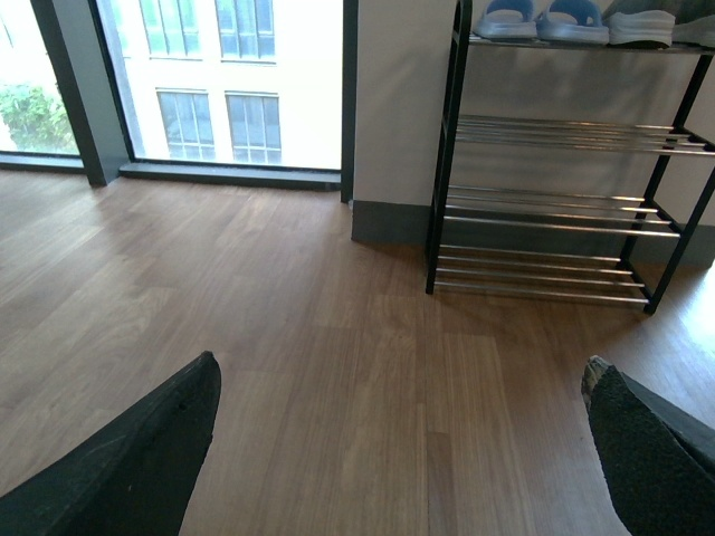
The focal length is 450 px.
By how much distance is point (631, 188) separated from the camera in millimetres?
1117

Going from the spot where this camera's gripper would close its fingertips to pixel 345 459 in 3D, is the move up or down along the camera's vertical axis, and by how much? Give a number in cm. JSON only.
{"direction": "down", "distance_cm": 26.2}

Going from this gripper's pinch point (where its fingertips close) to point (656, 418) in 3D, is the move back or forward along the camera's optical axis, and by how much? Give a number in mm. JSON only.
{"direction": "back", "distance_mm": 26}

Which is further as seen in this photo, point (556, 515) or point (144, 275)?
point (144, 275)

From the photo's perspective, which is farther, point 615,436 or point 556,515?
point 556,515

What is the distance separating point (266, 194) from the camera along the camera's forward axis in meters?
1.501

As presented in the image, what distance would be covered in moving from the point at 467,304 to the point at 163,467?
0.966 m

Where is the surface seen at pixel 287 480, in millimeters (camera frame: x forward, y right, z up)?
(660, -104, -306)

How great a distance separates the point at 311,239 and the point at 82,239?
0.637m

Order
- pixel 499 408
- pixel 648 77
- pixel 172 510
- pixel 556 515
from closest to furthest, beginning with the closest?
pixel 172 510 < pixel 556 515 < pixel 499 408 < pixel 648 77

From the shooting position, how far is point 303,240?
1.239 metres

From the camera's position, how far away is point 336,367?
0.834 metres

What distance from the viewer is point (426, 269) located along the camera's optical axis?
112.0cm

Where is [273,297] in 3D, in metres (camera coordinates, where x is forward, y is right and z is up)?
(1.016, -0.192, -0.051)

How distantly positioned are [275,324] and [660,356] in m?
0.766

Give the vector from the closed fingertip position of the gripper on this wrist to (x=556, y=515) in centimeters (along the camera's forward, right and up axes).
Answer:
(50.3, 26.4, -30.8)

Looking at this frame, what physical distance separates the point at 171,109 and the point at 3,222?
0.631m

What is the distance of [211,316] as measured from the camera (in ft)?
3.136

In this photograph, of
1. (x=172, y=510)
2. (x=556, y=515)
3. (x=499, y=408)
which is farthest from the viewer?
(x=499, y=408)

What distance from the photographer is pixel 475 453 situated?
68.4 cm

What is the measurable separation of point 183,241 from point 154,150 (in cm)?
61.5

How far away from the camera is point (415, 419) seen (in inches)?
29.03

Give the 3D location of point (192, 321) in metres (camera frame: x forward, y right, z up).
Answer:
(0.945, -0.350, -0.098)

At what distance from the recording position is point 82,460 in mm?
67

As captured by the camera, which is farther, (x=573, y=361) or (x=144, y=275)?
(x=144, y=275)

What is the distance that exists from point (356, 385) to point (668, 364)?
0.594 m

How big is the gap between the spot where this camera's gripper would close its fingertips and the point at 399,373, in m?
0.741
